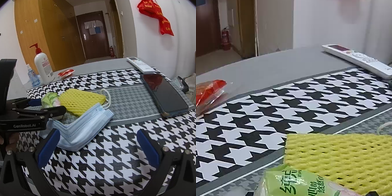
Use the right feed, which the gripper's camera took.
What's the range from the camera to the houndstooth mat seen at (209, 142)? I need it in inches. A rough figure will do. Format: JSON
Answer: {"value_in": 7}
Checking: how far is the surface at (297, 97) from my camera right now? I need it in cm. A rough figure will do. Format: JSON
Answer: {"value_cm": 25}
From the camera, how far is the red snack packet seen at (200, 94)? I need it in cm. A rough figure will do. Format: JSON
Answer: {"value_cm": 23}
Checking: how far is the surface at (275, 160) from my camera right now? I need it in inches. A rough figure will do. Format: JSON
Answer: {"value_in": 6}
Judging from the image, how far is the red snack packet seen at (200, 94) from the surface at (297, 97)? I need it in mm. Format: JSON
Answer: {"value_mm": 138}
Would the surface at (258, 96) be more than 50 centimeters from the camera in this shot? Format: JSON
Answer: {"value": false}
